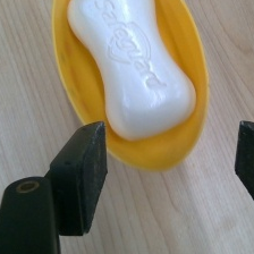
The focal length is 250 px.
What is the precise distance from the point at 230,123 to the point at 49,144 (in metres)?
0.132

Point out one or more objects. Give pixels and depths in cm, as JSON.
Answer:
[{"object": "oval yellow plastic dish", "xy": [191, 127], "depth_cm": 13.2}]

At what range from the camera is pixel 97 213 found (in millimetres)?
176

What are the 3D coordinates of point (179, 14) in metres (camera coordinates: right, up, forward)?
(0.030, 0.063, 0.135)

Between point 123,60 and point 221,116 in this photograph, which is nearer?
point 123,60

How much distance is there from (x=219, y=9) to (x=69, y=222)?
0.183 metres

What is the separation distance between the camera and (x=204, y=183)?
172 millimetres

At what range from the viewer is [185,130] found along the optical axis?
0.435ft

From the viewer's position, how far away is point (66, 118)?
18.4 cm

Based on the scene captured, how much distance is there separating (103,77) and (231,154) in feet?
0.349

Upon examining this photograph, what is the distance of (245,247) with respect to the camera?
0.165 meters

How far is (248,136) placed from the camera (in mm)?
86

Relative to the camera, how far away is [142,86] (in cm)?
12.8

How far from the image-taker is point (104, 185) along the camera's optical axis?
0.177 meters

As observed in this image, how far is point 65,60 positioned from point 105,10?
36 mm

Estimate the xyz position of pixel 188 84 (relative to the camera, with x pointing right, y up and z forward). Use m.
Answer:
(0.033, 0.023, 0.129)

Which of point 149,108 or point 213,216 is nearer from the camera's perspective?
point 149,108

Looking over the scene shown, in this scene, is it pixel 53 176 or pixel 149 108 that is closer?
pixel 53 176
